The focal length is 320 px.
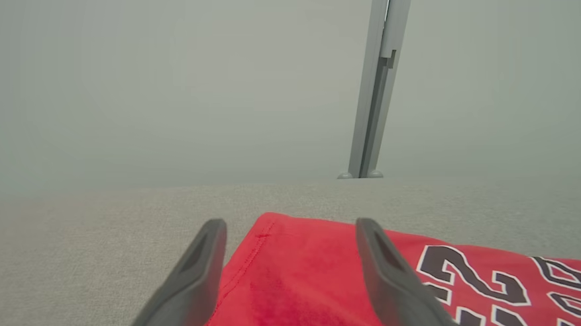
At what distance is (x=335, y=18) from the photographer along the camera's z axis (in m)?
0.618

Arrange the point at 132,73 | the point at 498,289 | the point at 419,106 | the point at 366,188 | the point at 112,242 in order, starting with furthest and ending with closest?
the point at 419,106
the point at 132,73
the point at 366,188
the point at 112,242
the point at 498,289

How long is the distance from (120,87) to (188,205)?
36.5 centimetres

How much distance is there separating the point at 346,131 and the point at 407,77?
16.1cm

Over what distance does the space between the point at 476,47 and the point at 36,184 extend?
92.5cm

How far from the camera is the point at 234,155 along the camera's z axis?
0.686m

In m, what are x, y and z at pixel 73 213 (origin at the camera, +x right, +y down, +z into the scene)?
(-0.226, 0.053, 0.333)

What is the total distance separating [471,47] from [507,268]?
1.837 feet

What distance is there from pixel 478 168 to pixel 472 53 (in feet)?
0.915

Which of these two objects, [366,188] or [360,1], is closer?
[366,188]

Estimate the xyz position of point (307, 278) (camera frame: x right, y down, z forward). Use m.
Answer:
(0.012, 0.083, 0.223)

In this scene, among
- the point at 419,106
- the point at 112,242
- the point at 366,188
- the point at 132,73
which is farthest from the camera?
the point at 419,106

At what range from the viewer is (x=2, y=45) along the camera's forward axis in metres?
0.548

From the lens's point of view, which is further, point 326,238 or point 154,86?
point 154,86

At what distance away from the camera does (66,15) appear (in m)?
0.550

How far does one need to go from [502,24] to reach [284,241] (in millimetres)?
670

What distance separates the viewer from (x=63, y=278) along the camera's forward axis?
0.791ft

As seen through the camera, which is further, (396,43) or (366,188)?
(396,43)

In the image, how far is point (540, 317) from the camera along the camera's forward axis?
0.203 meters

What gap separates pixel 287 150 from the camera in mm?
702

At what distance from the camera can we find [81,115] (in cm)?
61.0

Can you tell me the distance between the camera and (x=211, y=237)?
0.093 m

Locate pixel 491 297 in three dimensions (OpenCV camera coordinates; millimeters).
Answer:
(145, 97, 219)
